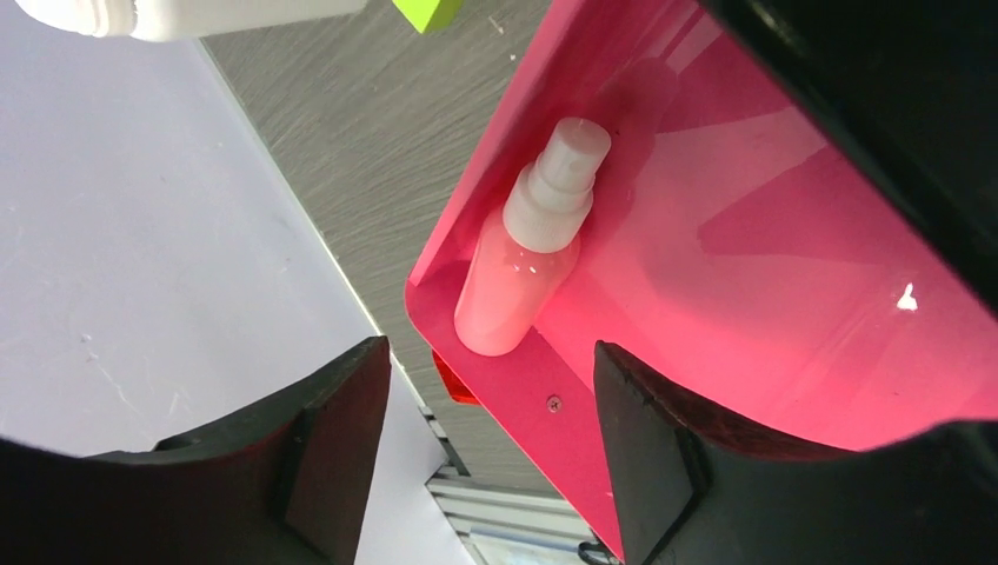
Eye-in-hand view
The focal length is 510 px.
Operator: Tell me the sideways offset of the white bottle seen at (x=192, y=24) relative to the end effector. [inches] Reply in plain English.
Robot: 5.1 in to the left to line up with the white bottle seen at (x=192, y=24).
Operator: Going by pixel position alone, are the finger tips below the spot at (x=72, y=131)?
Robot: Yes.
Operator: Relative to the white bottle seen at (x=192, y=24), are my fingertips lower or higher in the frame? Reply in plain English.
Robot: The fingertips are lower in the frame.
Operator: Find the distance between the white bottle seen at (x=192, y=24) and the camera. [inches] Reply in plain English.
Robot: That's 8.6 in.
